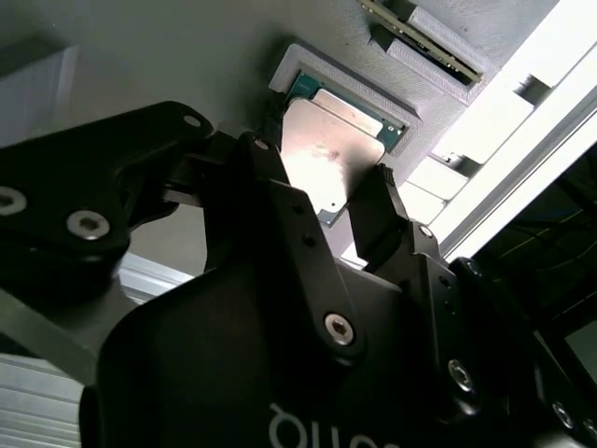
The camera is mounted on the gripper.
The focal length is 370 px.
1. Is the surface at (365, 132) less than 7 centimetres out from the lens?
No.
2. So is the surface at (485, 122) further from the camera than 7.8 centimetres, would you say?
Yes.
3. Distance from camera to the surface at (462, 14): does it exceed 9.1 centimetres?
Yes.
4. camera to the surface at (267, 173) distance pls
[centimetres]
10.3
